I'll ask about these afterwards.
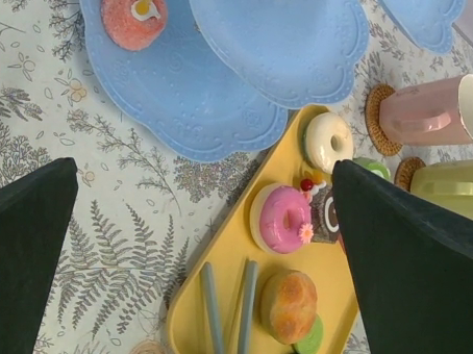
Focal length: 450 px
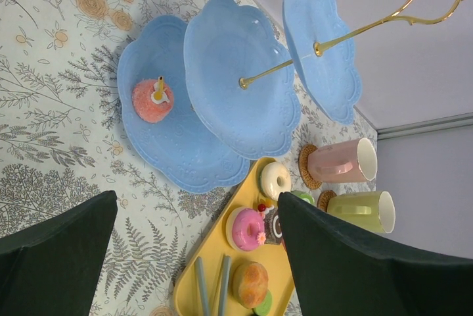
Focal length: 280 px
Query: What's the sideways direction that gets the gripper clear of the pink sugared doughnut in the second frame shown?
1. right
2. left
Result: 1
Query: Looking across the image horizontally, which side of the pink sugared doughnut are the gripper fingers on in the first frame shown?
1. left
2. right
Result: 2
